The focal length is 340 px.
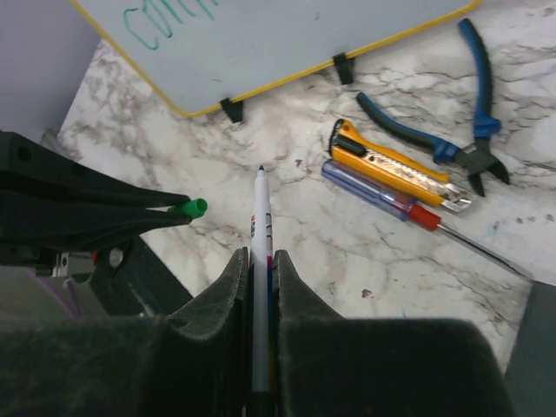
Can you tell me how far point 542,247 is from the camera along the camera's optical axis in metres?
0.251

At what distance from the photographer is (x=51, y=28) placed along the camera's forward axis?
1.972ft

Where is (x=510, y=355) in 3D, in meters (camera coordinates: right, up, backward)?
(0.172, -0.108, -0.252)

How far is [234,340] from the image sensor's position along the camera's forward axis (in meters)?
0.077

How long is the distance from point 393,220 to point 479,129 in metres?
0.101

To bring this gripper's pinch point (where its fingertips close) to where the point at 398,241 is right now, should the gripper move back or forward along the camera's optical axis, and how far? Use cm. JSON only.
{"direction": "forward", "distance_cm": 15.7}

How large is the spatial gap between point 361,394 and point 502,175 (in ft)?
0.932

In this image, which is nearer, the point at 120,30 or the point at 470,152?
the point at 470,152

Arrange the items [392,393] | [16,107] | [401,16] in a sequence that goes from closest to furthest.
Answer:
[392,393]
[401,16]
[16,107]

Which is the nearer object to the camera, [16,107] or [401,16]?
[401,16]

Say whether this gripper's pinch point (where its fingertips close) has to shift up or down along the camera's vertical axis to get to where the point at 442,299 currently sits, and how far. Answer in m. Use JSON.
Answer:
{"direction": "down", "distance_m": 0.054}

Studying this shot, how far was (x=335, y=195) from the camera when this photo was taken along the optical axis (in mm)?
343

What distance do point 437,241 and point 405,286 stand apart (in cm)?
4.7

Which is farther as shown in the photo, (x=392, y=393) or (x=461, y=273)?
(x=461, y=273)

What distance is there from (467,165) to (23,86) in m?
0.740

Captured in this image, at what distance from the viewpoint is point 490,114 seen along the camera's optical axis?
267mm

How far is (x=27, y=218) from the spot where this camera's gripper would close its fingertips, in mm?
123

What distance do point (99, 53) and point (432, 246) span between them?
657 mm

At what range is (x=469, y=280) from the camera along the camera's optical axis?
27.3 centimetres

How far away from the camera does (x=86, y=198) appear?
0.202 metres

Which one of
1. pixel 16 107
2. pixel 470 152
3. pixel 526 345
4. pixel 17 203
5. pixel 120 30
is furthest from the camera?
pixel 16 107

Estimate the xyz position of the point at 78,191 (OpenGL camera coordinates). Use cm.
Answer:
(-11.7, 1.1, -19.6)

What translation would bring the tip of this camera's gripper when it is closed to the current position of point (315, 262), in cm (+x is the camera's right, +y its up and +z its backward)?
(4.1, -3.3, -19.6)

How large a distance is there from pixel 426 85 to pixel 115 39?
0.319 m

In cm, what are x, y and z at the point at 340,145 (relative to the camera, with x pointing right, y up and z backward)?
(5.8, 6.3, -32.9)

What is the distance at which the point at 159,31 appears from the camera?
13.43 inches

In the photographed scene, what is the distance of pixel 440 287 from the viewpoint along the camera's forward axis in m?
0.283
